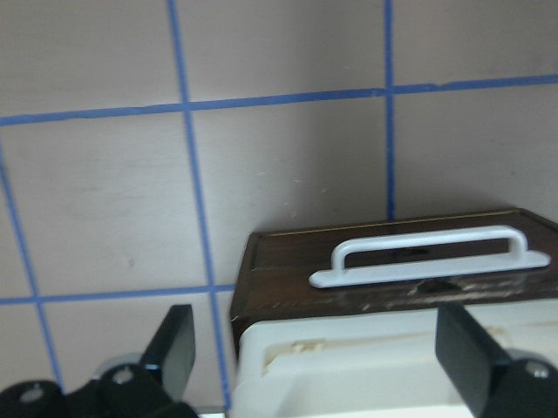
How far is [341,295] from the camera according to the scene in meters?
0.355

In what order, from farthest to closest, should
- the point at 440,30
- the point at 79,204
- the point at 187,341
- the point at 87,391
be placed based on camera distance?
the point at 79,204 → the point at 440,30 → the point at 187,341 → the point at 87,391

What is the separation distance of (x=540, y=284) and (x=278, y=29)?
0.383m

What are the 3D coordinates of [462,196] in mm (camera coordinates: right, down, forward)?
(229, -15, 530)

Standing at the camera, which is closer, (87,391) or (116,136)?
(87,391)

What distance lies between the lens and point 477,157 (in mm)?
520

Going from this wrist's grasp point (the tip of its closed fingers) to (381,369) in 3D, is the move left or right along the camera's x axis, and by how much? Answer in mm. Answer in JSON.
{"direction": "right", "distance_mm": 53}

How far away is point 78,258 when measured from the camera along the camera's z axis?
544 millimetres

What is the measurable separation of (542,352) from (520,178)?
0.306 meters

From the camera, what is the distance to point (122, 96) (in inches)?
19.64

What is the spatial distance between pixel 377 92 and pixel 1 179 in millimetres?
489

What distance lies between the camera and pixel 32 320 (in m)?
0.563

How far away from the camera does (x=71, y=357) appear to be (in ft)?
1.890

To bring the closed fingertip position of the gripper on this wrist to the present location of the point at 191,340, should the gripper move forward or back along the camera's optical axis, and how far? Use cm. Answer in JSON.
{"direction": "back", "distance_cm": 1.8}

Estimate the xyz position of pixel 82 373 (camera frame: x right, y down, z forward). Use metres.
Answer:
(-0.292, 0.237, 0.582)

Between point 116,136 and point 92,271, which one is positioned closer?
point 116,136

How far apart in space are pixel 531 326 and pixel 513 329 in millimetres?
13

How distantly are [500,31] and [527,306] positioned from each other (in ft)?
1.115

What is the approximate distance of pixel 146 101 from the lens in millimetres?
500

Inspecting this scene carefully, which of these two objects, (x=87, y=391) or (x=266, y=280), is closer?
(x=87, y=391)

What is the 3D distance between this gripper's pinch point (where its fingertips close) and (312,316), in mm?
180

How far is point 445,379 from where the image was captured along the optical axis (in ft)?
0.872

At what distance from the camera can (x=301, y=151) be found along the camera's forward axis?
0.516m

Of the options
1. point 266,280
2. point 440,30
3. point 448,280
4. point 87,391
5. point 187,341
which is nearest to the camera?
point 87,391

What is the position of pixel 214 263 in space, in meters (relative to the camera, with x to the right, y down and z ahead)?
(-0.097, 0.075, 0.546)

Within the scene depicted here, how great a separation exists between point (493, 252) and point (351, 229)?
16.7 centimetres

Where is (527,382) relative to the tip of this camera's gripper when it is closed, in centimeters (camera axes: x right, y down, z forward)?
(4.4, 0.2, -6.6)
